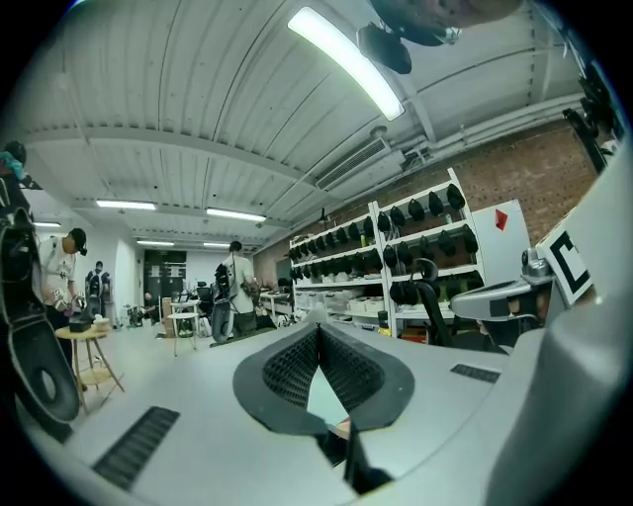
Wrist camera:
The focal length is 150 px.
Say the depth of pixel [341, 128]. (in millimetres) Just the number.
1767
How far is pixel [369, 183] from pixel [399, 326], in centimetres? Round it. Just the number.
254
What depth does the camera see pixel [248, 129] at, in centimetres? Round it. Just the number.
160
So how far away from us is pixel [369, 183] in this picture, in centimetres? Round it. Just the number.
260
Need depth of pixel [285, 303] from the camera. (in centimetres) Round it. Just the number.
477
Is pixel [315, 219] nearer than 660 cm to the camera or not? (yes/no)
Yes.
